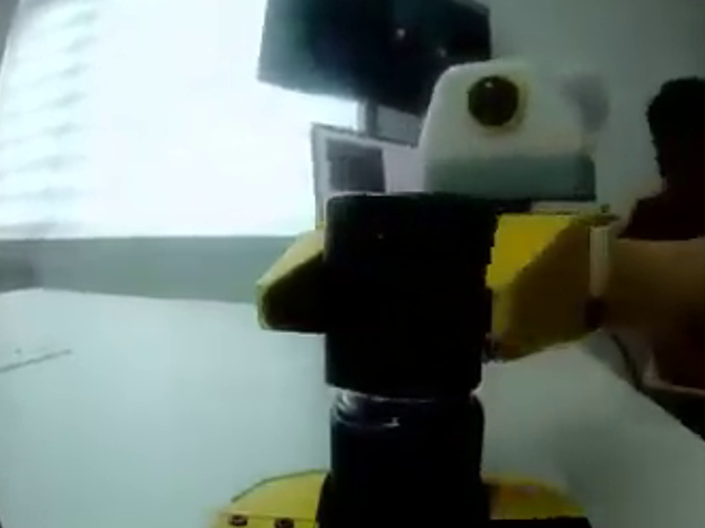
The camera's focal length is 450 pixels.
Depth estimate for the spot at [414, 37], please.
99.2 centimetres
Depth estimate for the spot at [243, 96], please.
135.2 centimetres
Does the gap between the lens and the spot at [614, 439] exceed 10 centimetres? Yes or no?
yes
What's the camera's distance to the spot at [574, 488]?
18.9 centimetres
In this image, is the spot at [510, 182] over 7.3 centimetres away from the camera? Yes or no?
yes
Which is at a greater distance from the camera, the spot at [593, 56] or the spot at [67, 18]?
the spot at [67, 18]
